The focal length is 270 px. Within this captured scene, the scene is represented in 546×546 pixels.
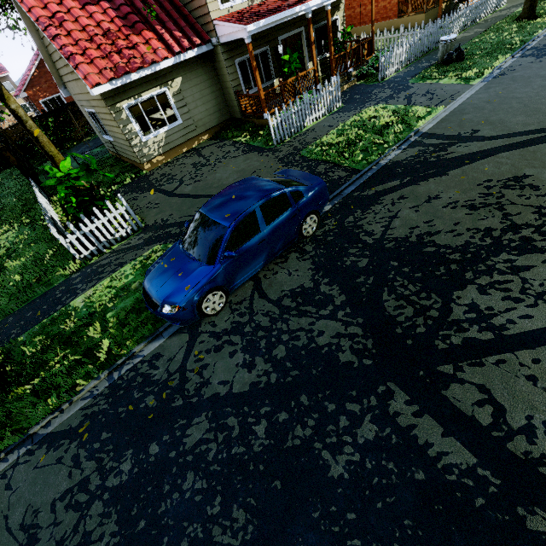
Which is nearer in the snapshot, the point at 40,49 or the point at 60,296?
the point at 60,296

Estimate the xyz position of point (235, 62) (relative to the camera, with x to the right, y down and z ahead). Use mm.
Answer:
(-1603, -9081, 11789)

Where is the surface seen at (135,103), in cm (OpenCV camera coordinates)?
(-547, -673, 1084)

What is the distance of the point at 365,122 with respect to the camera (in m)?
9.88

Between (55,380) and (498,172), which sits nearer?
(55,380)

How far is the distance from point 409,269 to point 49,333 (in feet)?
25.8

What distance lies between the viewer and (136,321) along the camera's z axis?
5.81 meters

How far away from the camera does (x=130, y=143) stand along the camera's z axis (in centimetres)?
1127

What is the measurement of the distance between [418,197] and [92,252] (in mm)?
8902

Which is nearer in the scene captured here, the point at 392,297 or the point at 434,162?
the point at 392,297

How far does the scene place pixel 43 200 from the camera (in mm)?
10211

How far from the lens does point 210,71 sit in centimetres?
1211

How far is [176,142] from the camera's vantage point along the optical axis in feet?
40.7

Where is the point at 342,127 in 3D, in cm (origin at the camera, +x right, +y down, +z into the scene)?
(262, -548, 1029)

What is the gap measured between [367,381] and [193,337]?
125 inches

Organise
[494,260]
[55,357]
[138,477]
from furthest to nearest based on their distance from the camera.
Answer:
[55,357]
[494,260]
[138,477]

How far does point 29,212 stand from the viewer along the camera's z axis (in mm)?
11789

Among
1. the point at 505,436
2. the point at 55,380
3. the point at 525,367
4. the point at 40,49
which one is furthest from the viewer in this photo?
the point at 40,49

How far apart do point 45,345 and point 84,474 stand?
306 cm

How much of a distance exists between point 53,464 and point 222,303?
3520mm

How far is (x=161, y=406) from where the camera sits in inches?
172

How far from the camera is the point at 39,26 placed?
941cm

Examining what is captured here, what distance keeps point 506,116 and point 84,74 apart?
44.6ft
